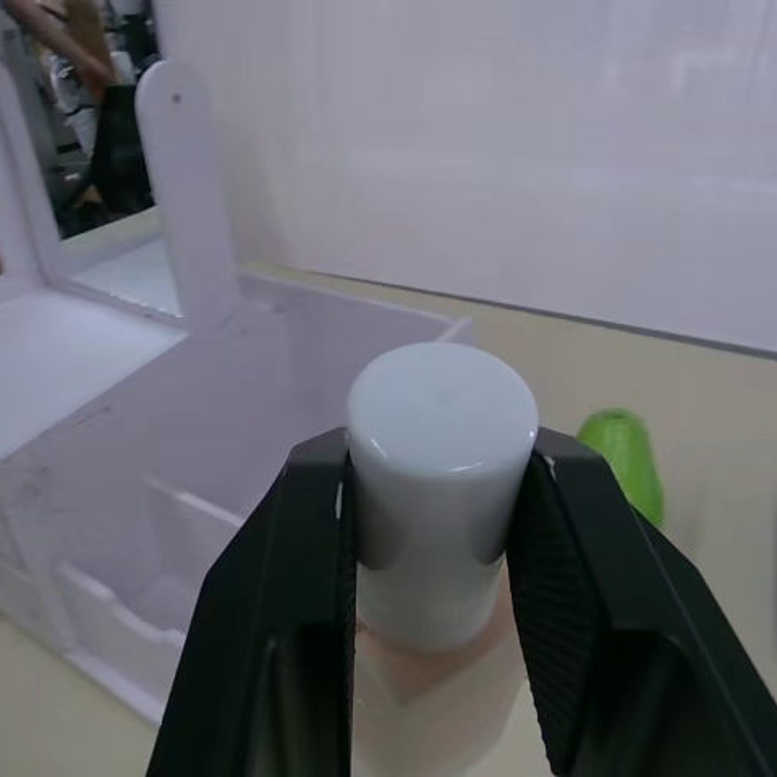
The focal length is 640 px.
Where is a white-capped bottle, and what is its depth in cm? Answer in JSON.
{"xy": [437, 486], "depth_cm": 7.6}
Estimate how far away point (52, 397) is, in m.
0.282
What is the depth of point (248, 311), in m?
0.355
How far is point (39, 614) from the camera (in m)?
0.284
